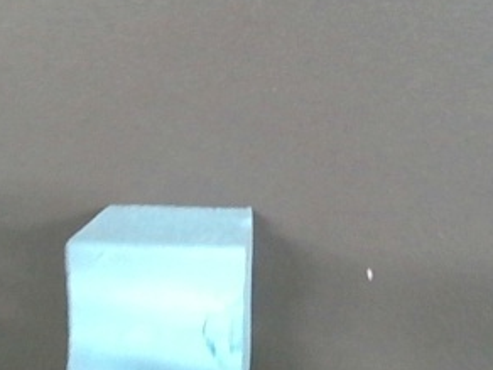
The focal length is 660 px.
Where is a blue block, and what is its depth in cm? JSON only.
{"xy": [157, 320], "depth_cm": 19.9}
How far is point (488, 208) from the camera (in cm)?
25.3
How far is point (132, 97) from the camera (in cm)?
25.7
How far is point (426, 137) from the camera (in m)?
0.250
